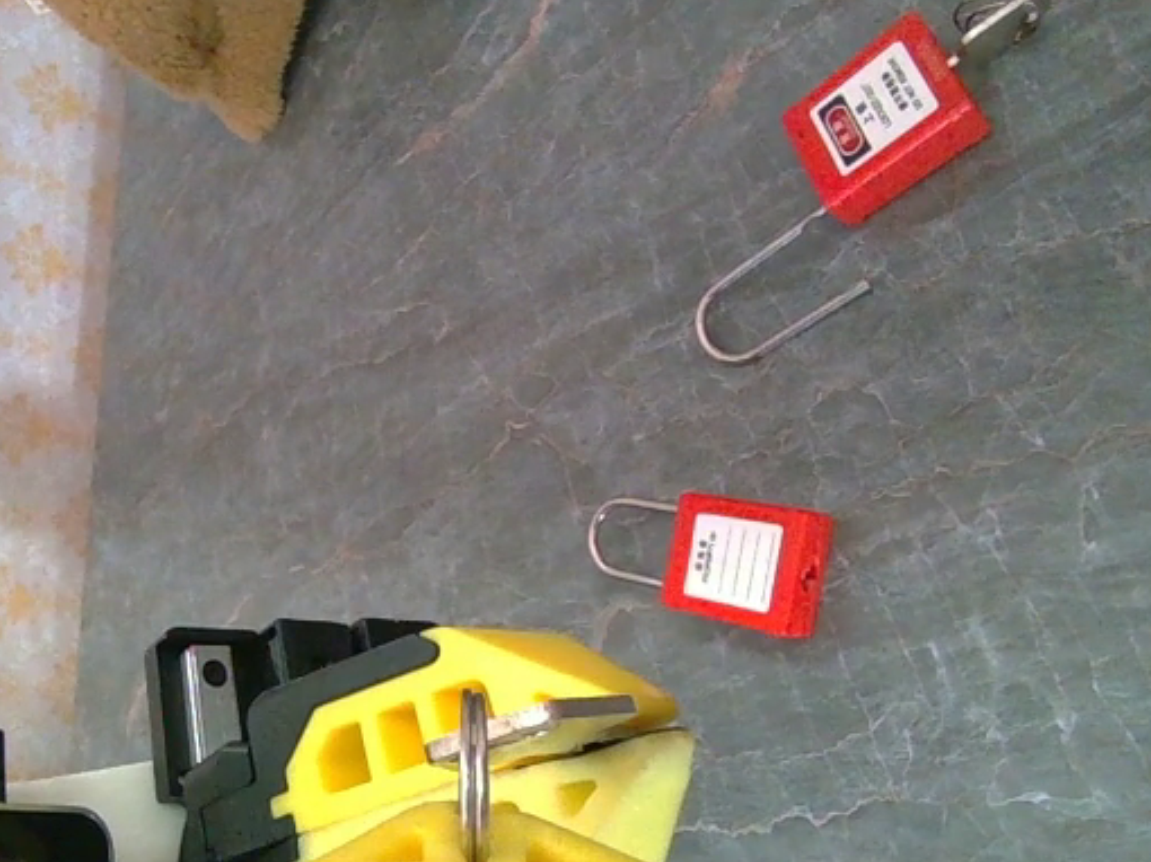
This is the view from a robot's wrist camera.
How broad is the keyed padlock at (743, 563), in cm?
3.7 cm

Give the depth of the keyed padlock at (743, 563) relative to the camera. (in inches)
10.7 in

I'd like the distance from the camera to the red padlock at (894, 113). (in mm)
252 mm

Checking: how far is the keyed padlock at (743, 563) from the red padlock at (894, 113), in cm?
13.7 cm

